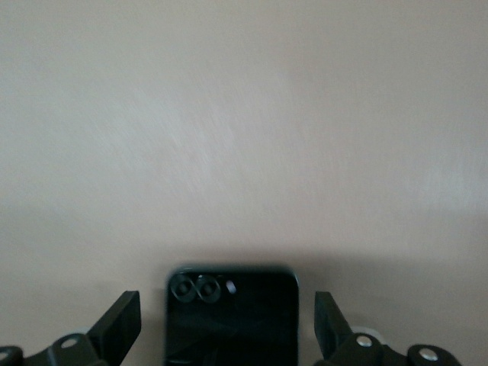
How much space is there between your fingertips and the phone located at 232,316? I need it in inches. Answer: 0.4
